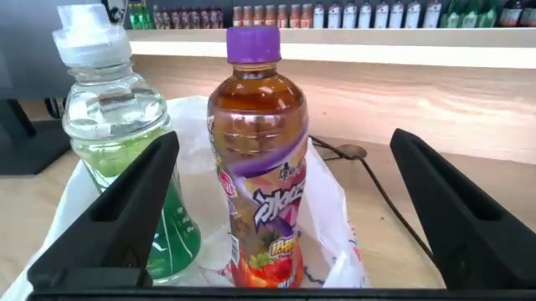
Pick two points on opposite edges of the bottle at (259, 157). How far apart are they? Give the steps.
Actual size ≈ 5.1 cm
Edges: (216, 157), (303, 157)
Apparent size = 303 - 216 = 87 px
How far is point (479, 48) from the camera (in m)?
0.268
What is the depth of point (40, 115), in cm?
58.8
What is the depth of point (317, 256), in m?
0.264
